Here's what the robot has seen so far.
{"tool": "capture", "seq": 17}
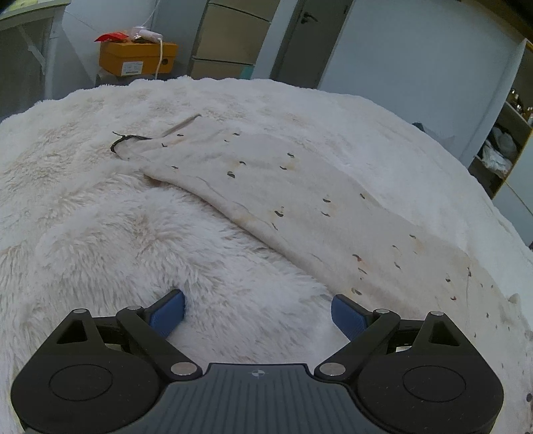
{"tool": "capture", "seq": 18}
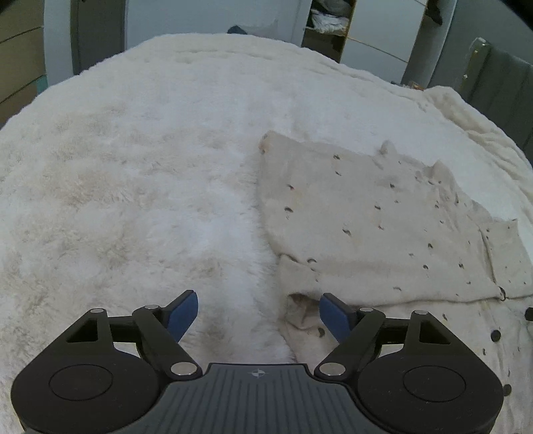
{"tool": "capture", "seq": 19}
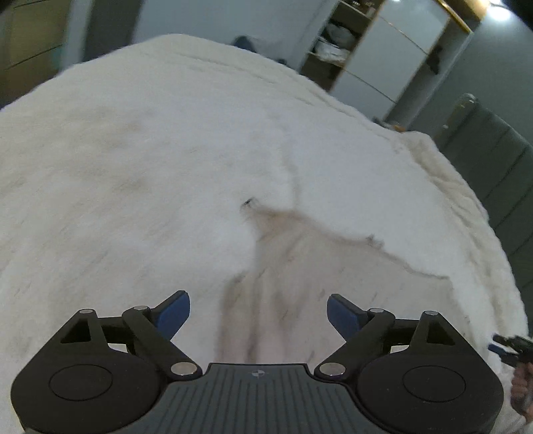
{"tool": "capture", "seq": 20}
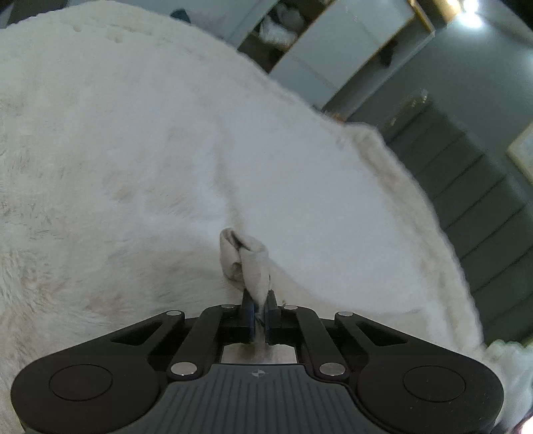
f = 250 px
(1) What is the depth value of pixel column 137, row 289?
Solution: about 17.3 cm
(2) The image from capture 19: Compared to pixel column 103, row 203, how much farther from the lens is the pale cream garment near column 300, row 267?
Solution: about 7.7 cm
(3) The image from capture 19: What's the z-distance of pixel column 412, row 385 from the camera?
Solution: about 5.0 cm
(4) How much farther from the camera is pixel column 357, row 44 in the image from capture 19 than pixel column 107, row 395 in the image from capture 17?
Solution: 156.4 cm
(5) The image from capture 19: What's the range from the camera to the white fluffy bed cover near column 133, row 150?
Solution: about 35.0 cm
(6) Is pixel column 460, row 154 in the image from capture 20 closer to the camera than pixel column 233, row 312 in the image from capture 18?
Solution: no
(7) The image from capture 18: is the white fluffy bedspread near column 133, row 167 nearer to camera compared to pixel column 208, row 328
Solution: no
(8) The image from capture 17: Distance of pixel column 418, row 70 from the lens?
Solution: about 156.5 cm
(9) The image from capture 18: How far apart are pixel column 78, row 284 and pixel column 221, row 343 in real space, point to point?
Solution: about 12.1 cm
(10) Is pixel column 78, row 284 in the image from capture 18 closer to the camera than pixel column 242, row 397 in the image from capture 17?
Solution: no
